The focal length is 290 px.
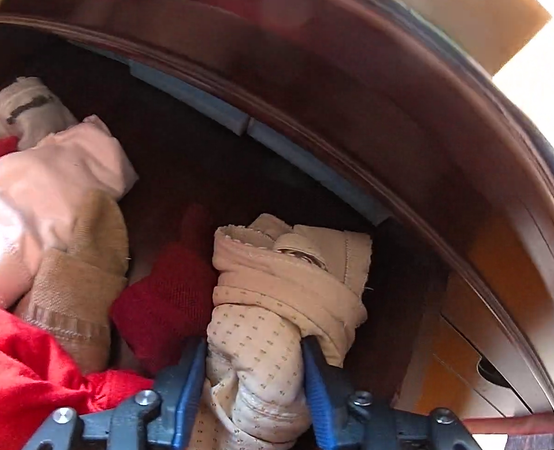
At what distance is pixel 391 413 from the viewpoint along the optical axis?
0.208ft

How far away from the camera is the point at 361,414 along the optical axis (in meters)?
0.064

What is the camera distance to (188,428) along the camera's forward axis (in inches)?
2.41

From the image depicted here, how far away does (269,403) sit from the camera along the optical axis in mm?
82

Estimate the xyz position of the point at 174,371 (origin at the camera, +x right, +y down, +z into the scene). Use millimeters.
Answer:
(-34, 48, 81)

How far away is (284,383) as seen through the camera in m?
0.086

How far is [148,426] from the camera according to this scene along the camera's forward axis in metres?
0.056

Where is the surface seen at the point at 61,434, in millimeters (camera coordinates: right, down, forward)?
(-56, 52, 42)

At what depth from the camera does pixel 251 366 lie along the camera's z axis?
0.088m

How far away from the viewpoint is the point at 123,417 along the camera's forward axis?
55mm

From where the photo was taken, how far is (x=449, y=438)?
52 millimetres
